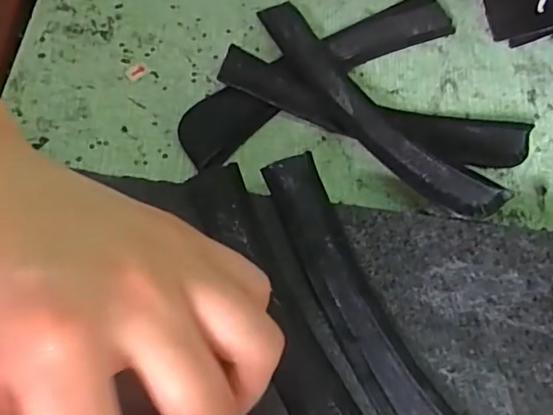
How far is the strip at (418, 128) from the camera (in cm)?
26.7
